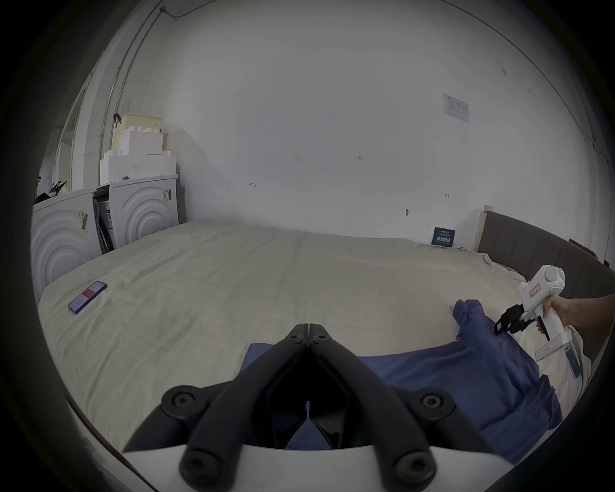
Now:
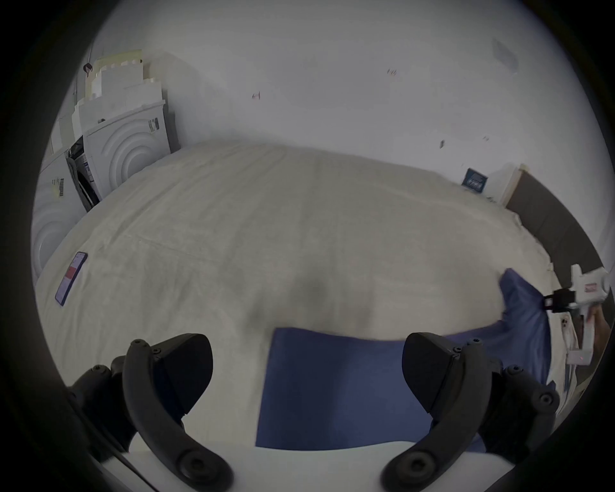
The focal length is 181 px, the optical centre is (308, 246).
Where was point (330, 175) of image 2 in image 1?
[306, 252]
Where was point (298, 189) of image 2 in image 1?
[279, 263]
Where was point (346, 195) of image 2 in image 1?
[315, 266]
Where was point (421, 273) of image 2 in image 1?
[367, 315]
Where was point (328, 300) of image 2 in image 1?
[289, 331]
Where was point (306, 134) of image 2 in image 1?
[292, 218]
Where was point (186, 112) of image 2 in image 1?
[195, 190]
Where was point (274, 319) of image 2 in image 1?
[252, 339]
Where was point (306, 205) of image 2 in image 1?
[283, 274]
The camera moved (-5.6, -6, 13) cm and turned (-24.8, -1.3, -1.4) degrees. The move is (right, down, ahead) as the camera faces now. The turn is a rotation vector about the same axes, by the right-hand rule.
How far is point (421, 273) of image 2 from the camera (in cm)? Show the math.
Same point in image 1: (367, 315)
Lens distortion: too large to triangulate
Depth ≈ 27.5 cm
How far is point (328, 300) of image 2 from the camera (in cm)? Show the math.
Same point in image 1: (289, 331)
Lens distortion: too large to triangulate
Depth ≈ 23.0 cm
